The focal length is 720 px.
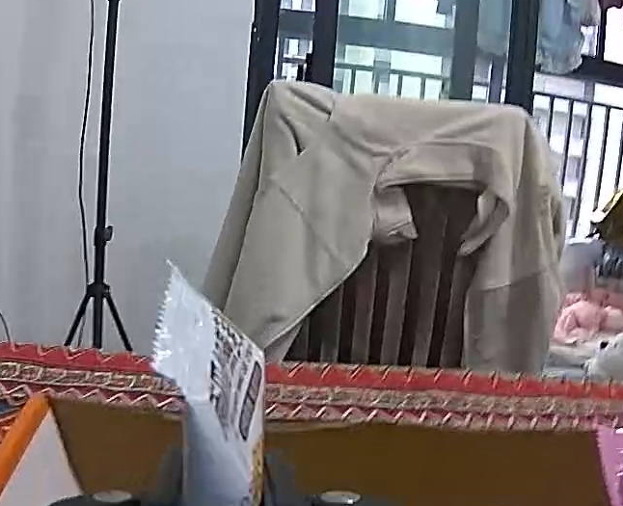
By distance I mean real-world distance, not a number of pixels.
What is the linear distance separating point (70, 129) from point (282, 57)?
61.2 cm

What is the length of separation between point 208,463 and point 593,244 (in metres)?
3.967

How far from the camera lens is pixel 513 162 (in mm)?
1094

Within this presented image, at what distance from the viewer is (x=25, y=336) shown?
1762mm

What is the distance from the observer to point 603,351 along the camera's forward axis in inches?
108.34

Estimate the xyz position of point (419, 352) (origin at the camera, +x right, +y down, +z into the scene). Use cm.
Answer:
(17.6, 15.9, 115.7)

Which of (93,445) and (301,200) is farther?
(301,200)

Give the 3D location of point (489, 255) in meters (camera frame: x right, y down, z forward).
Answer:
(0.280, 0.003, 1.112)

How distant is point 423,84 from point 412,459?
1821mm

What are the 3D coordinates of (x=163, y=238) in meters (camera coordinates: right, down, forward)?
(-0.363, -0.037, 1.755)

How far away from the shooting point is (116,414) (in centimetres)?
31.8

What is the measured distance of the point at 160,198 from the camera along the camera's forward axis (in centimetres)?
173.8

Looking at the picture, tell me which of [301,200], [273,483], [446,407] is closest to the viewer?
[273,483]

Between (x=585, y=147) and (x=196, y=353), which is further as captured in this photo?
(x=585, y=147)

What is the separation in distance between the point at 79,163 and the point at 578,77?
2.940 m

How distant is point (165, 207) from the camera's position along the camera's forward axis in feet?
5.727

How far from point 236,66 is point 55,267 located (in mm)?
696

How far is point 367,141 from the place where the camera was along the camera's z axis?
110.7 centimetres

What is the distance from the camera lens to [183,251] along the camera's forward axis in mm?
1782

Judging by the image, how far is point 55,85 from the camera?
5.576 ft

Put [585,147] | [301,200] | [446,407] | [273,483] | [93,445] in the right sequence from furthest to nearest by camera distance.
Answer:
1. [585,147]
2. [301,200]
3. [446,407]
4. [93,445]
5. [273,483]

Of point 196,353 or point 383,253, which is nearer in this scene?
point 196,353

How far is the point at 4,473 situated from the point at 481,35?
199.6 cm
